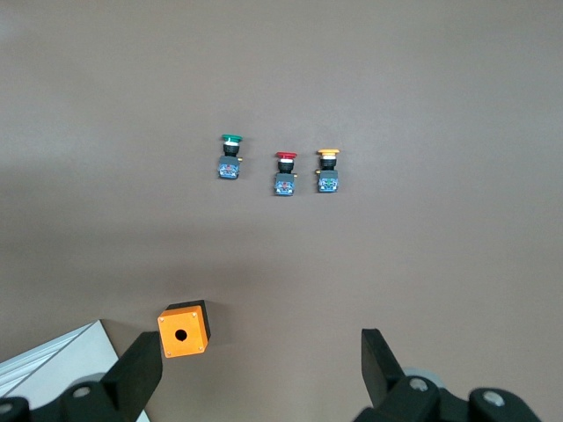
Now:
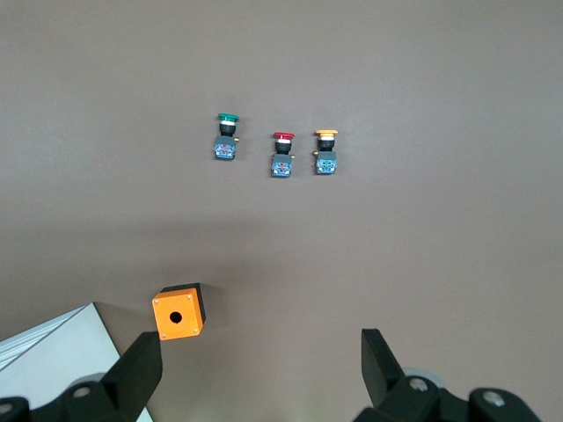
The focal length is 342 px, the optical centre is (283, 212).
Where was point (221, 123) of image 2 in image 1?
[224, 144]
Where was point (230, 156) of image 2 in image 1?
[233, 175]
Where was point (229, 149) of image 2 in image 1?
[232, 169]
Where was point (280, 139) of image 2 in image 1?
[282, 158]
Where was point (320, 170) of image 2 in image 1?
[322, 188]
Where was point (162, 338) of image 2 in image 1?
[167, 355]
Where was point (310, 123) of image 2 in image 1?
[312, 142]
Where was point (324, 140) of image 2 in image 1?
[326, 159]
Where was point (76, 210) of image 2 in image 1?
[83, 229]
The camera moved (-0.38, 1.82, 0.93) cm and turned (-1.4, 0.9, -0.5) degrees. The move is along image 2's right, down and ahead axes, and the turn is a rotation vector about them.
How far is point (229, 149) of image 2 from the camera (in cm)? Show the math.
Same point in image 1: (232, 169)
Lens distortion: small
With the camera's turn undone = (232, 169) rotated by (1.4, -0.9, 0.5) degrees = (227, 160)
Shift in y = 160 − 149 = 11 px
Pixels from centre = 160 − 212 = -52 px
Depth = (focal length × move down − pixels from centre × move ahead) ÷ shift = (342 × 1.82 − (-52) × 0.93) ÷ 11 = (622.44 − (-48.36)) ÷ 11 = 670.8 ÷ 11 = 61.0 cm
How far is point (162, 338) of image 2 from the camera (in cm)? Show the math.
Same point in image 1: (167, 355)
Lens distortion: small
With the camera's turn undone = (167, 355) rotated by (1.4, -0.9, 0.5) degrees = (161, 345)
Shift in y = 345 − 338 = 7 px, too small to triangulate
Estimated depth ≈ 60.3 cm
